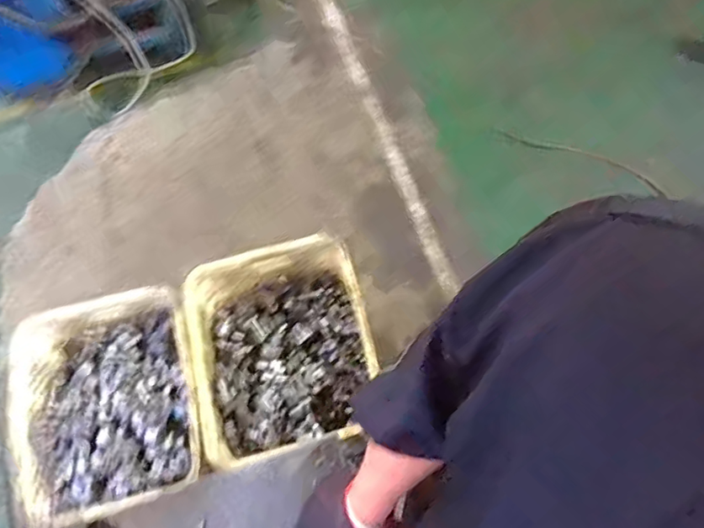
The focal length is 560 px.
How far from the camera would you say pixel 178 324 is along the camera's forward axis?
3.664 feet

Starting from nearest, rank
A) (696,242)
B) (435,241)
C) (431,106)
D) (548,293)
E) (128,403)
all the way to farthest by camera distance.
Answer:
(696,242) → (548,293) → (128,403) → (435,241) → (431,106)

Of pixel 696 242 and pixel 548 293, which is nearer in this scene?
pixel 696 242

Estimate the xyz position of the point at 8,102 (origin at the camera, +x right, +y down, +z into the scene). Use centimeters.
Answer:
(-109.1, -51.5, 177.1)

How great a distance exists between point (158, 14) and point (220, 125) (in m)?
0.380

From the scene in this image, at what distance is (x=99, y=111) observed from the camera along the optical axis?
183.6cm

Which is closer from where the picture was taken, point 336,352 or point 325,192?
point 336,352

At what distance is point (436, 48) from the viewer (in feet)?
6.042

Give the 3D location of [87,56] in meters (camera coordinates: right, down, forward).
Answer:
(-0.828, -0.650, 1.746)

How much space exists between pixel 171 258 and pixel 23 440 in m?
0.769

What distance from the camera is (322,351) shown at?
117.9cm

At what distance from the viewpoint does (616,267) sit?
21.9 cm

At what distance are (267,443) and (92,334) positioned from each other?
1.521ft

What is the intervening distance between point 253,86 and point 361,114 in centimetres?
37.1

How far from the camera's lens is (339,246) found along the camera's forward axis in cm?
115.6

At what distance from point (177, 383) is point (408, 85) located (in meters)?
1.113

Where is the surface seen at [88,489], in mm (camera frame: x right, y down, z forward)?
(-483, 414, 1022)

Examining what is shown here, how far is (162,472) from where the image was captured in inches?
40.65

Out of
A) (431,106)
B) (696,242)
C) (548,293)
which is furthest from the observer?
(431,106)

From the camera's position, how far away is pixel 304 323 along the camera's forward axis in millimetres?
1211

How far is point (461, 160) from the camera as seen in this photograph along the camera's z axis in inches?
67.95

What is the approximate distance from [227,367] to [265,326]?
4.61 inches
